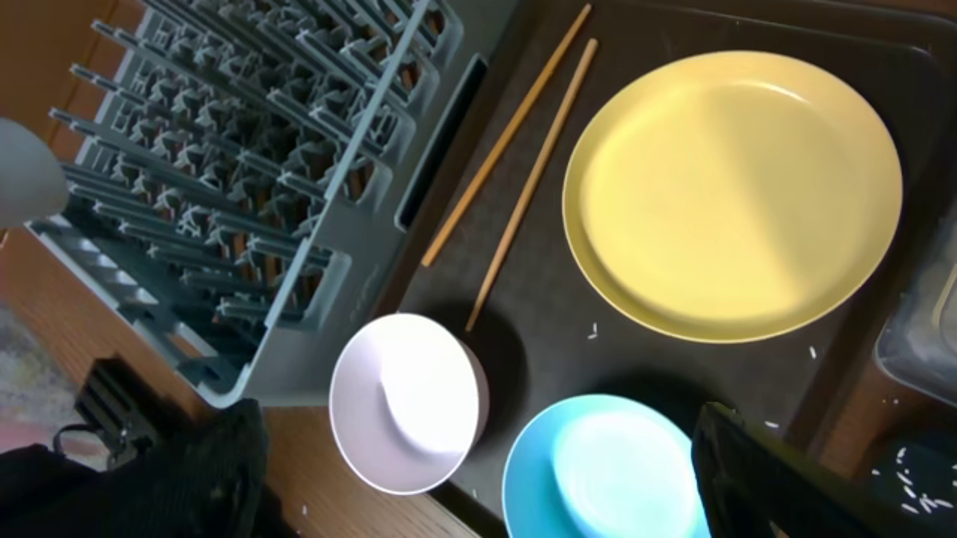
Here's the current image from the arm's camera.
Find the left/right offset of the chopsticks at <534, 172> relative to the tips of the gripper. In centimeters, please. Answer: Right by 4.3 cm
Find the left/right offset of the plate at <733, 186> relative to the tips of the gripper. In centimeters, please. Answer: Right by 16.4 cm
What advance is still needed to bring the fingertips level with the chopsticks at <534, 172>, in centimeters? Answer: About 29.0 cm
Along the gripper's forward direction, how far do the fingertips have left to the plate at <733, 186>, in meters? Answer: About 0.232 m
